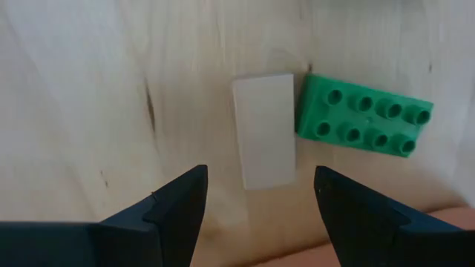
> If a detector's box slid from the green block at (364, 116) onto the pale tan block at (264, 131) by mistake, did it slide left or right?
a) left b) right
a)
> Would shifting the green block at (364, 116) to the left, in the camera's view, reduce its clearance from the pale tan block at (264, 131)?
a) no b) yes
b)
